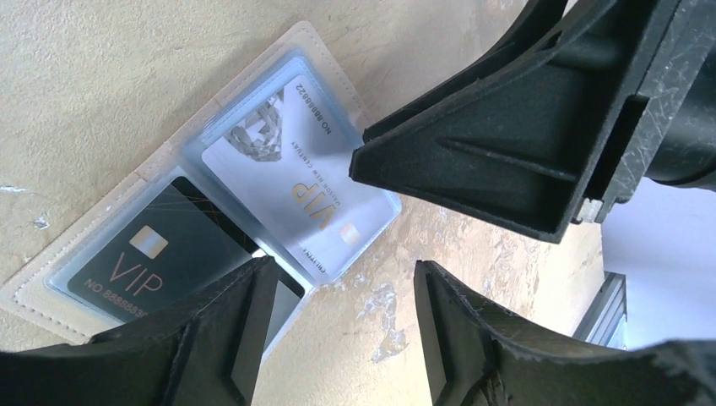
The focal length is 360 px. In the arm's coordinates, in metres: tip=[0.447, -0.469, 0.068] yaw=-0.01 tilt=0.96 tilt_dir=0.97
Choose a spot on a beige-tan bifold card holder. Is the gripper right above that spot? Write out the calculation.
Beige-tan bifold card holder: at (242, 192)
Spot straight below the gripper: (305, 252)
Gap right in the picture ≈ -0.030 m
Gap up in the picture ≈ 0.030 m
Picture right, in the arm's axes = (cos(yaw), sin(yaw)) = (cos(-0.01), sin(-0.01)) = (1.000, -0.010)
Picture up, in the arm's axes = (-sin(yaw), cos(yaw)) = (0.010, 1.000)
Move = gap right × picture right + gap up × picture up = -0.030 × (1.000, -0.010) + 0.030 × (0.010, 1.000) = (-0.030, 0.030) m
Goal = tip + move = (0.447, -0.469) + (-0.030, 0.030) = (0.417, -0.439) m
Distance to move = √((-0.030)² + 0.030²) = 0.042 m
Lined up (within 0.02 m)? 0.042 ≥ 0.02, so no
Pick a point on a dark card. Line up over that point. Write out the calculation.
Dark card: at (180, 245)
Spot straight below the gripper: (305, 252)
Gap right in the picture ≈ -0.053 m
Gap up in the picture ≈ 0.008 m
Picture right, in the arm's axes = (cos(yaw), sin(yaw)) = (cos(-0.01), sin(-0.01)) = (1.000, -0.010)
Picture up, in the arm's axes = (-sin(yaw), cos(yaw)) = (0.010, 1.000)
Move = gap right × picture right + gap up × picture up = -0.053 × (1.000, -0.010) + 0.008 × (0.010, 1.000) = (-0.053, 0.009) m
Goal = tip + move = (0.447, -0.469) + (-0.053, 0.009) = (0.394, -0.460) m
Distance to move = √((-0.053)² + 0.009²) = 0.054 m
Lined up already (within 0.02 m)? 0.054 ≥ 0.02, so no
